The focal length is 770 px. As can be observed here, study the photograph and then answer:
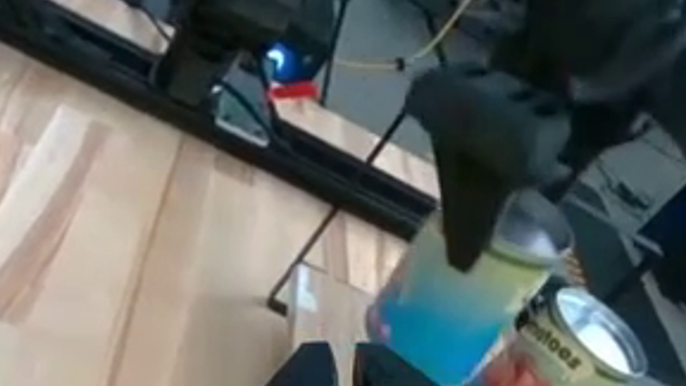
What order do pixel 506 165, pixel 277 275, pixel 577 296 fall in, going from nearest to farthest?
pixel 506 165
pixel 577 296
pixel 277 275

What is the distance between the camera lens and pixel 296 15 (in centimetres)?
60.5

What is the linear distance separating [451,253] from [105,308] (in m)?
0.22

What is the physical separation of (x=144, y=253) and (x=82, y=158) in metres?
0.10

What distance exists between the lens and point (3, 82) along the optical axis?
1.927ft

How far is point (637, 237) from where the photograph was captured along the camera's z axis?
3.80m

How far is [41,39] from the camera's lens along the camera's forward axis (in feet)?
2.10

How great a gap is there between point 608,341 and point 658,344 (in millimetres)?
2826

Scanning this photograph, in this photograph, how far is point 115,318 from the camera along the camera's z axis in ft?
1.50

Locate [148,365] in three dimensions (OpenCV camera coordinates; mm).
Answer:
(-114, 101, 441)

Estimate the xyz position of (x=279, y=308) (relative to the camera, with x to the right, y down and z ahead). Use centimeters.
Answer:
(-4.6, 8.4, 55.3)

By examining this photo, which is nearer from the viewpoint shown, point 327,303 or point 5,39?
point 327,303

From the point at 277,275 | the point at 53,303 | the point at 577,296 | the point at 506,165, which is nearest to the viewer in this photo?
the point at 506,165

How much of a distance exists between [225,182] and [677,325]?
10.208 feet

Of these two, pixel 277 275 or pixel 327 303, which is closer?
pixel 327 303

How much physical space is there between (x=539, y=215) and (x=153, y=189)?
12.20 inches

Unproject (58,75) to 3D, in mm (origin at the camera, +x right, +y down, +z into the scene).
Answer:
(-237, -97, 638)

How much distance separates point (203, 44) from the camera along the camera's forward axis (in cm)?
63.0

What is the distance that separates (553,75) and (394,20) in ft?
13.33

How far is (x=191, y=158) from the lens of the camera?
0.65 m

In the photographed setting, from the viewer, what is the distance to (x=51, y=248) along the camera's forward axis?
47.4 cm

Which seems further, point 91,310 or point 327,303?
point 327,303

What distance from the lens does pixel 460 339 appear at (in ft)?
1.31
